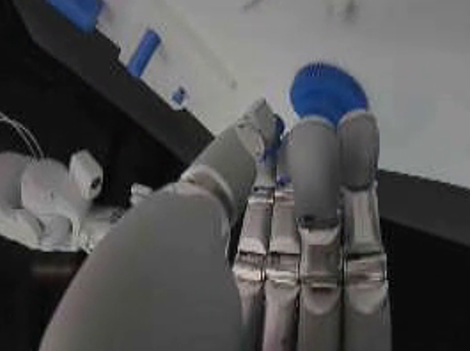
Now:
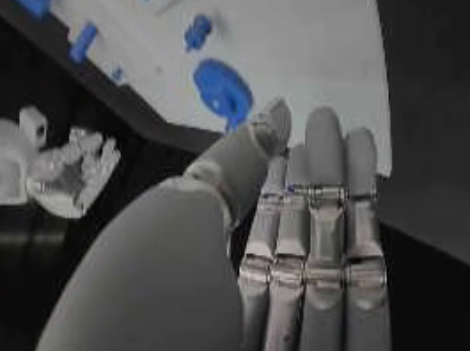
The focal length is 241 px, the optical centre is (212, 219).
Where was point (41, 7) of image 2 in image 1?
[88, 22]
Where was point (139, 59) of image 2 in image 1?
[208, 73]
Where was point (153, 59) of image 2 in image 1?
[229, 71]
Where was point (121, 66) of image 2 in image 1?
[184, 85]
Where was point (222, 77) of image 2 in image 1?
[337, 85]
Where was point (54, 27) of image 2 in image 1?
[99, 52]
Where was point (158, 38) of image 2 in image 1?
[243, 40]
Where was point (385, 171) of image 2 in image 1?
out of view
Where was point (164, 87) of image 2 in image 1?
[236, 108]
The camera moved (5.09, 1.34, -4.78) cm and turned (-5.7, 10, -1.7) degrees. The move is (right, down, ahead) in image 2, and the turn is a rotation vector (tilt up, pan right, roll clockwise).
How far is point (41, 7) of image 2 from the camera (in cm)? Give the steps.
Match in image 1: (88, 22)
Lens distortion: too large to triangulate
Estimated depth ≈ 20.5 cm
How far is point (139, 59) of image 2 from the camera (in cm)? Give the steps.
Match in image 1: (208, 73)
Lens distortion: too large to triangulate
Estimated depth ≈ 25.5 cm
